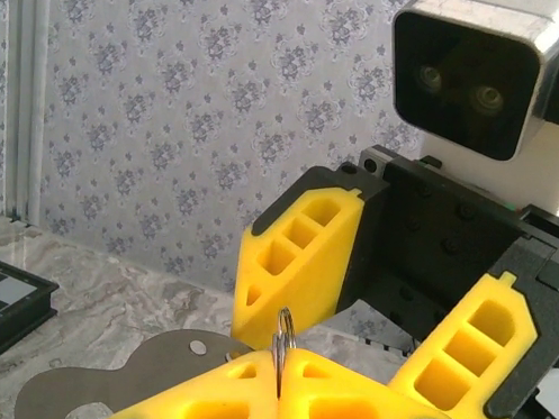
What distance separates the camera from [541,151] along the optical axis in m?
0.14

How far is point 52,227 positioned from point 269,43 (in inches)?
20.57

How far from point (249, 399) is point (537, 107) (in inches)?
3.95

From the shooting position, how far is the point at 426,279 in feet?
0.55

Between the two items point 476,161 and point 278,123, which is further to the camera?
point 278,123

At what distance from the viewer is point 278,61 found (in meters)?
0.65

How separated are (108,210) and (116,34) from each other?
0.30 m

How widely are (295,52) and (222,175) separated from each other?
22.3 cm

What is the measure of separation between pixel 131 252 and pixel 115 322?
0.811 ft

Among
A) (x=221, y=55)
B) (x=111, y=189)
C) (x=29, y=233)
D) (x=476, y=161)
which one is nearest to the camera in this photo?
(x=476, y=161)

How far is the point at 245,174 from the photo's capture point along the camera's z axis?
2.330 ft

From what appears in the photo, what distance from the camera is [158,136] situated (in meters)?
0.72

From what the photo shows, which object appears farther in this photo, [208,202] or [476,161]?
[208,202]

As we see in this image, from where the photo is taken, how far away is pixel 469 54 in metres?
0.12

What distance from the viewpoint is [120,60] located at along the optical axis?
0.69m

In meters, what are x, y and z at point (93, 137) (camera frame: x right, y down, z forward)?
(-0.315, -0.122, 0.740)

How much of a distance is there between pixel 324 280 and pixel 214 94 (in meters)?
0.57

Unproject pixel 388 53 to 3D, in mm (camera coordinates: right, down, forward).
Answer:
(151, -217, 616)

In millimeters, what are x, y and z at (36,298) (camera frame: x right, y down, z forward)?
(-287, 105, 510)

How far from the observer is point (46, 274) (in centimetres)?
62.2

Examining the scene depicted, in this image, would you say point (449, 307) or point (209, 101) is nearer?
point (449, 307)

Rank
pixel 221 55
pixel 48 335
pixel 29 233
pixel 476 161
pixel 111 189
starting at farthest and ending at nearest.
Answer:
pixel 111 189 → pixel 29 233 → pixel 221 55 → pixel 48 335 → pixel 476 161

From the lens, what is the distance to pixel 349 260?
16.5 centimetres
